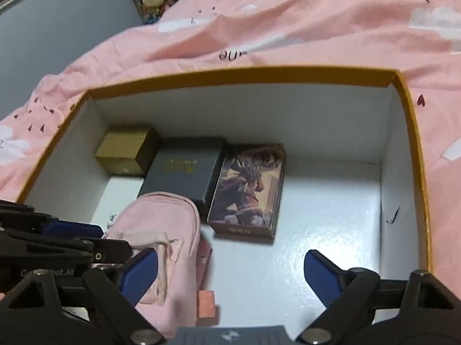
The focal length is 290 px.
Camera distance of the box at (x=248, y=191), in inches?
approx. 10.0 inches
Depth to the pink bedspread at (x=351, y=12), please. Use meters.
approx. 0.367 meters
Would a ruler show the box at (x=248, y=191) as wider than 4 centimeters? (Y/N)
Y
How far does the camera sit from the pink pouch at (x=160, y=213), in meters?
approx. 0.229 meters
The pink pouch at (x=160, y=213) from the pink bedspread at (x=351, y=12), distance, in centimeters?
approx. 40.6 centimeters
